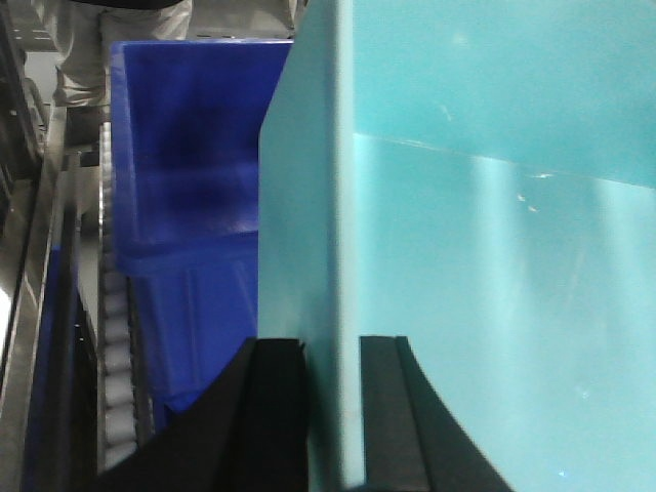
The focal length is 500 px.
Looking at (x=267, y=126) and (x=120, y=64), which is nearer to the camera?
(x=267, y=126)

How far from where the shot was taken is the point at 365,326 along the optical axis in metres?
0.200

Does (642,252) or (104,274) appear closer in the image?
(642,252)

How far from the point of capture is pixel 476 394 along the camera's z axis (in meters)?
0.200

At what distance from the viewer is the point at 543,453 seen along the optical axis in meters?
0.198

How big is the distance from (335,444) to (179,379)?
37.5 centimetres

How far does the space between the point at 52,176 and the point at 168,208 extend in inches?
6.61

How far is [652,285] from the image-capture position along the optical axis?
245 mm

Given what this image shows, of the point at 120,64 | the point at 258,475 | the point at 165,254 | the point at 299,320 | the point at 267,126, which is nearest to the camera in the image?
the point at 258,475

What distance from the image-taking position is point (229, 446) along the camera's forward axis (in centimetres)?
7.6

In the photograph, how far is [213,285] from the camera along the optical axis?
1.238 ft

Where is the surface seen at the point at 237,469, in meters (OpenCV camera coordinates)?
(-0.012, 0.036, 0.075)

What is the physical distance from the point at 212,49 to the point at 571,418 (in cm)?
61.2

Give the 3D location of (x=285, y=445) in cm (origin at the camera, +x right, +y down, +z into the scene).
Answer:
(-0.5, 3.6, 8.1)

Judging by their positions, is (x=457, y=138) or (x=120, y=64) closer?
(x=457, y=138)

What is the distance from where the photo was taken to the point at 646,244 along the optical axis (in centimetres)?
25.4

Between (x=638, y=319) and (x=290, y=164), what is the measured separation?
191 millimetres

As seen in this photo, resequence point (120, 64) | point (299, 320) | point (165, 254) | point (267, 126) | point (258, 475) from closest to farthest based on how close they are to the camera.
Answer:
point (258, 475)
point (299, 320)
point (267, 126)
point (165, 254)
point (120, 64)

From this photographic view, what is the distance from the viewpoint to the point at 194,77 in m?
0.695

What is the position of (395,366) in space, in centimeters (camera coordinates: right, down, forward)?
(1.5, 2.7, 9.6)

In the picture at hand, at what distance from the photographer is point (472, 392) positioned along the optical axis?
19.9 centimetres

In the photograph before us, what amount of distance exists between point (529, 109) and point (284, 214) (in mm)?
146

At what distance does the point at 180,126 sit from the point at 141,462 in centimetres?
71.3
